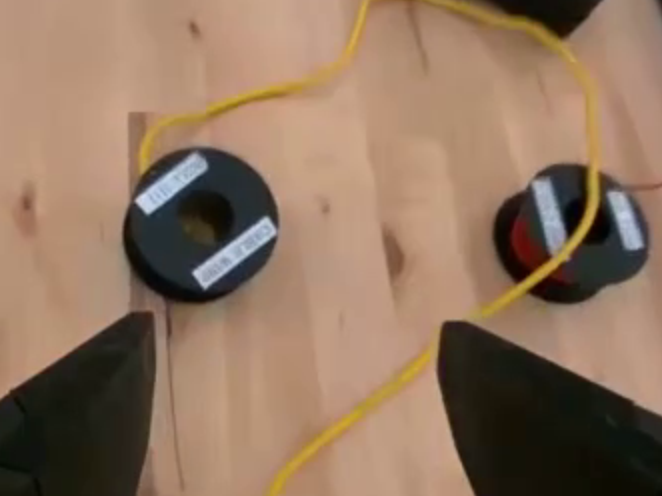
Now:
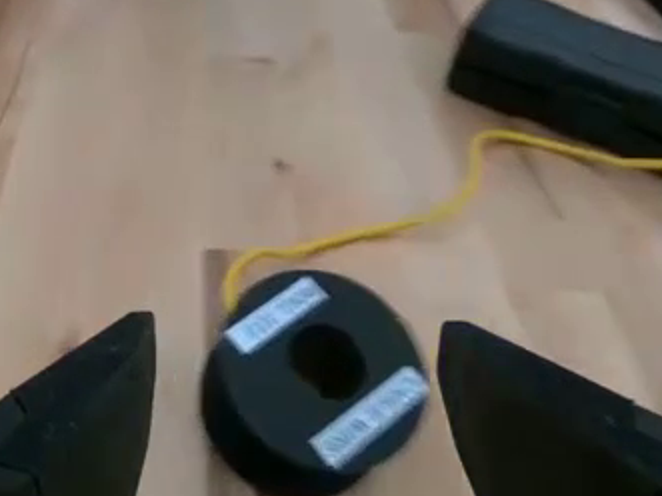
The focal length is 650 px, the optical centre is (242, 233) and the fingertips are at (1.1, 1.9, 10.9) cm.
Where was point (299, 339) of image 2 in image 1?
[186, 200]
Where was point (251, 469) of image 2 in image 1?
[156, 285]
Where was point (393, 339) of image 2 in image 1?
[258, 196]
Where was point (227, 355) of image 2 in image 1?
[136, 214]
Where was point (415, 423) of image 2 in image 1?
[269, 252]
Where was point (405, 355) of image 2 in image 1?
[265, 207]
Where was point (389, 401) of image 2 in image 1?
[249, 242]
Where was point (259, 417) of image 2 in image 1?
[155, 258]
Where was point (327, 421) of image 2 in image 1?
[204, 258]
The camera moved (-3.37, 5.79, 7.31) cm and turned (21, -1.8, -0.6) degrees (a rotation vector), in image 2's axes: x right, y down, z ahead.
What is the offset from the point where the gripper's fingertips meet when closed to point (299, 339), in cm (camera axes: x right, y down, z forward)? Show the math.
In image 1: (186, 200)
Lens distortion: small
With the camera's turn undone = (186, 200) rotated by (-21, 1.8, 0.6) degrees = (204, 445)
Disparity in y = 445 - 339 = 106 px
Pixels from centre = 445 - 233 = 212 px
Depth = (focal length · move down - pixels from centre · move ahead) / disparity = (650 · 5.79 - 212 · 7.31) / 106 = (3763.5 - 1549.72) / 106 = 2213.78 / 106 = 20.9 cm
Right of the camera = (x - centre x) · depth / focal length = (299 - 242) · 20.9 / 650 = 1.8 cm
Down from the camera = (y - centre y) · depth / focal length = (339 - 233) · 20.9 / 650 = 3.4 cm
Offset = (right, down, depth) - fingertips = (1.8, 3.4, 20.9) - (1.1, 1.9, 10.9) = (0.7, 1.5, 10.0) cm
Between the fingers? no
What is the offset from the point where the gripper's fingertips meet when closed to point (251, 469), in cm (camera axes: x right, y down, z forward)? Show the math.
In image 1: (156, 285)
Lens distortion: small
With the camera's turn undone = (156, 285) rotated by (-21, 1.8, 0.6) degrees = (167, 542)
Disparity in x = 167 - 251 = -84 px
Pixels from centre = 167 - 242 = -75 px
Depth = (focal length · move right - pixels from centre · move ahead) / disparity = (650 · (-3.37) - (-75) · 7.31) / (-84) = (-2190.5 - (-548.25)) / (-84) = -1642.25 / (-84) = 19.6 cm
Right of the camera = (x - centre x) · depth / focal length = (251 - 242) · 19.6 / 650 = 0.3 cm
Down from the camera = (y - centre y) · depth / focal length = (469 - 233) · 19.6 / 650 = 7.1 cm
Offset = (right, down, depth) - fingertips = (0.3, 7.1, 19.6) - (1.1, 1.9, 10.9) = (-0.8, 5.2, 8.7) cm
Between the fingers? no
